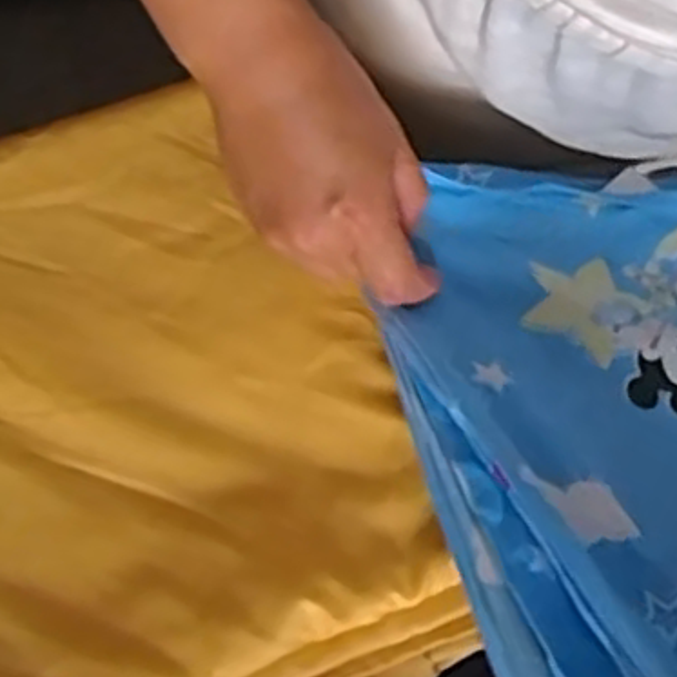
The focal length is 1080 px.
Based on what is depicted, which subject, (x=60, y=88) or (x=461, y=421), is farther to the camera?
(x=60, y=88)

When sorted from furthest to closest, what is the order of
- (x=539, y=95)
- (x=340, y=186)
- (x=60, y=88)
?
(x=60, y=88)
(x=539, y=95)
(x=340, y=186)

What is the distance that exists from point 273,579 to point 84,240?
0.613ft

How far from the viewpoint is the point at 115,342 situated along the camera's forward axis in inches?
19.62

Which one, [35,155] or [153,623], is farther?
[35,155]

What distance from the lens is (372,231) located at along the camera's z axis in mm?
437

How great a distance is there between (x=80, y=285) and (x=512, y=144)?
0.246 metres

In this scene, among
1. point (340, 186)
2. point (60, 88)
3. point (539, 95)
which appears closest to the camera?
point (340, 186)

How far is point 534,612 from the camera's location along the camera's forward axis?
0.430 metres

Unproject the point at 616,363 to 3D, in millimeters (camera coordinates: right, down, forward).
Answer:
(134, 13, 523)

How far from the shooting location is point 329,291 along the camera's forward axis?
50.9cm

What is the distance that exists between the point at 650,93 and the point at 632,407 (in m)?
0.152

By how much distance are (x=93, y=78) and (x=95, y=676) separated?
1076mm

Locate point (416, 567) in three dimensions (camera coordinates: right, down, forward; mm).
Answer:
(33, 98, 456)

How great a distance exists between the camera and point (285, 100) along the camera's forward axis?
1.387 feet

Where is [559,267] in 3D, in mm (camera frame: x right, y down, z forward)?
(108, -34, 529)

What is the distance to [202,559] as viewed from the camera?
18.18 inches

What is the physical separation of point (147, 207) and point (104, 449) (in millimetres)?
122

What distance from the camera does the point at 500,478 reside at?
44.6 centimetres

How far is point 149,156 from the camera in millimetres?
534

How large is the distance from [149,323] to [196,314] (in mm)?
23

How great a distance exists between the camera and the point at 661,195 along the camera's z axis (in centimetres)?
55.8

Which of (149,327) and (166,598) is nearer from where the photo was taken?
(166,598)
